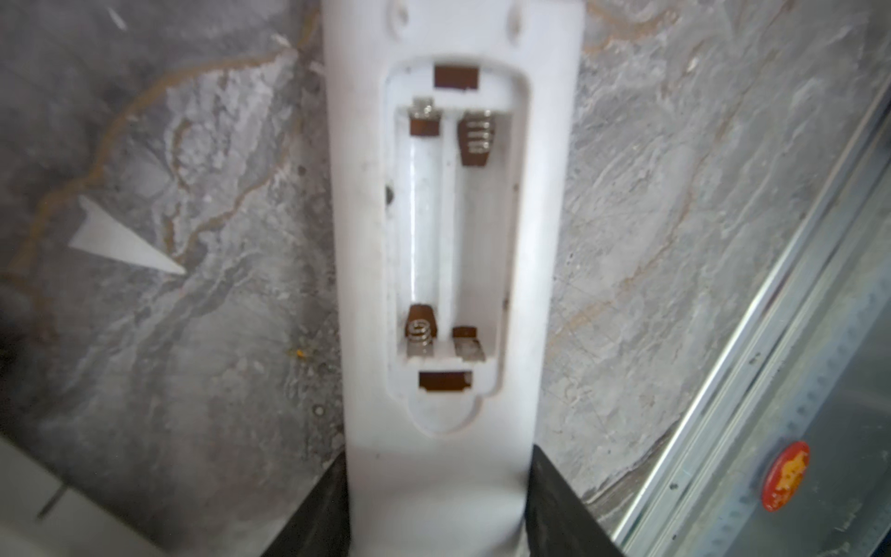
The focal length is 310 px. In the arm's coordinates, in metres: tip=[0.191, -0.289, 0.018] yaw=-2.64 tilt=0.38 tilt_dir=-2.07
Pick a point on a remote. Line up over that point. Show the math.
Remote: at (453, 241)
Spot straight below the gripper: (433, 468)
Offset right in the picture ≈ 0.002 m
Offset up in the picture ≈ 0.065 m
Picture right, in the arm's axes = (cos(yaw), sin(yaw)) = (cos(-2.64), sin(-2.64)) = (-0.877, -0.481)
Picture up, in the arm's axes = (-sin(yaw), cos(yaw)) = (0.481, -0.877)
Move = offset right · picture right + offset up · picture up = 0.002 · (-0.877, -0.481) + 0.065 · (0.481, -0.877) = (0.030, -0.058) m
Target = tip + move = (0.191, -0.289) + (0.030, -0.058) = (0.221, -0.347) m
Distance to move = √(0.030² + (-0.058)²) = 0.065 m
Lined up already (within 0.02 m)? 0.065 ≥ 0.02, so no
